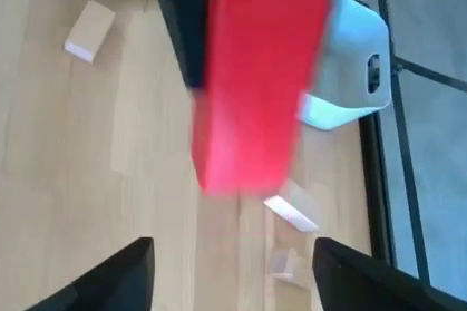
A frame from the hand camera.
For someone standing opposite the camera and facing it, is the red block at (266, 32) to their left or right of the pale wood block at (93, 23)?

left

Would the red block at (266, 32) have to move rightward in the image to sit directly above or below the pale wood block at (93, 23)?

no

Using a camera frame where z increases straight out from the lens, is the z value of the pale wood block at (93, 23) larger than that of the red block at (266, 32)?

yes

